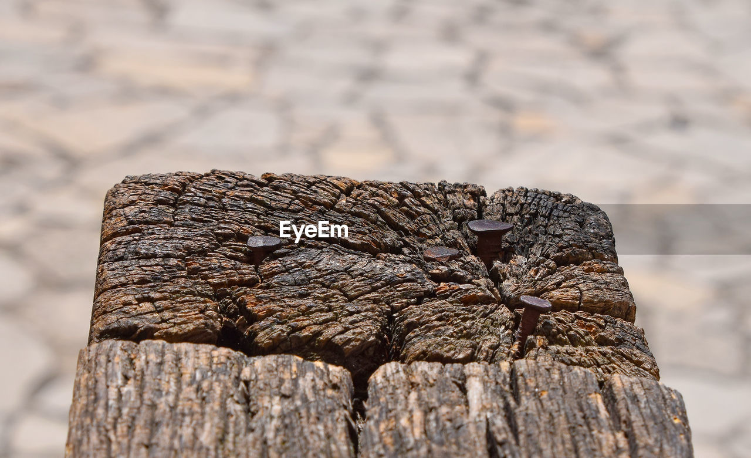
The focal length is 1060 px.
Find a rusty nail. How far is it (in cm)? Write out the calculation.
Pixel: (530, 320)
Edges: (514, 359), (538, 297)
Span in the image = sqrt((538 - 514)^2 + (359 - 297)^2) = 66 px
Real span ≈ 1.4 cm
Distance from the camera = focal length * real span / span in the image = 1060 * 1.4 / 66 = 22.5 cm
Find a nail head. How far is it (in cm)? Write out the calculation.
Pixel: (489, 226)
Edges: (467, 225), (512, 227)
Span in the image = sqrt((512 - 467)^2 + (227 - 225)^2) = 45 px
Real span ≈ 1.0 cm
Distance from the camera = focal length * real span / span in the image = 1060 * 1.0 / 45 = 23.6 cm
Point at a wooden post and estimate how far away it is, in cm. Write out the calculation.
Pixel: (359, 329)
Edges: (93, 310), (648, 347)
Span in the image = sqrt((648 - 93)^2 + (347 - 310)^2) = 556 px
Real span ≈ 11.3 cm
Distance from the camera = focal length * real span / span in the image = 1060 * 11.3 / 556 = 21.5 cm
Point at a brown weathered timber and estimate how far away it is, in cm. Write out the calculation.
Pixel: (351, 275)
Edges: (99, 261), (626, 283)
Span in the image = sqrt((626 - 99)^2 + (283 - 261)^2) = 527 px
Real span ≈ 11.5 cm
Distance from the camera = focal length * real span / span in the image = 1060 * 11.5 / 527 = 23.1 cm
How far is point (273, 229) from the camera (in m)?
0.240
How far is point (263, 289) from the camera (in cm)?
22.5
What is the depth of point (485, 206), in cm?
25.4
